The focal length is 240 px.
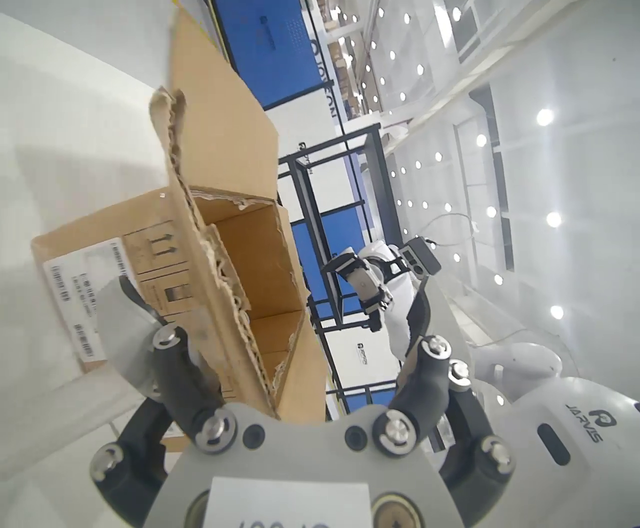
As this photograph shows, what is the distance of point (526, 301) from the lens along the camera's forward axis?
4509mm

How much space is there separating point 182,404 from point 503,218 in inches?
227.45

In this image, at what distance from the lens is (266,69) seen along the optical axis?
2.691 m

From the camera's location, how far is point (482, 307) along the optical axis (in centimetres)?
520.1

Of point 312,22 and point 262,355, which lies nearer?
point 262,355

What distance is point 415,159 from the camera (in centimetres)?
551.3

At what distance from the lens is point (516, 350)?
538 mm

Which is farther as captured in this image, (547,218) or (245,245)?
(547,218)

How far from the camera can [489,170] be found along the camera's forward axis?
424.9 centimetres

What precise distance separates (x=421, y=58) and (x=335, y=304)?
5.369 m

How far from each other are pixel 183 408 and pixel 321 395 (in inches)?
14.14

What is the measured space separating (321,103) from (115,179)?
308.6 centimetres

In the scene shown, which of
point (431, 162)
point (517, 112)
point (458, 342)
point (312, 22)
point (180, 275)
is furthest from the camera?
point (431, 162)

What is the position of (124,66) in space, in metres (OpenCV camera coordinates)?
(-1.007, -1.121, 1.220)

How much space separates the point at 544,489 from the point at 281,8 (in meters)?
3.934

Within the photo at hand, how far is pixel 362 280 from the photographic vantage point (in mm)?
423

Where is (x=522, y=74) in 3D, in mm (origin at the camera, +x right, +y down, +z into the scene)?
(3369, -3007, 3335)

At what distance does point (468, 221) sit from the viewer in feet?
16.789

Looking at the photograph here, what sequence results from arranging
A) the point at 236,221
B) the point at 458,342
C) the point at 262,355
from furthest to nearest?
the point at 236,221, the point at 262,355, the point at 458,342

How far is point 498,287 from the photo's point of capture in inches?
194.75

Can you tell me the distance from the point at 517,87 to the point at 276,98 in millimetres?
3889

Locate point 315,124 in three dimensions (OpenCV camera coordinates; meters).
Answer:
(0.119, -1.727, 2.828)

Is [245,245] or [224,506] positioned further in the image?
[245,245]
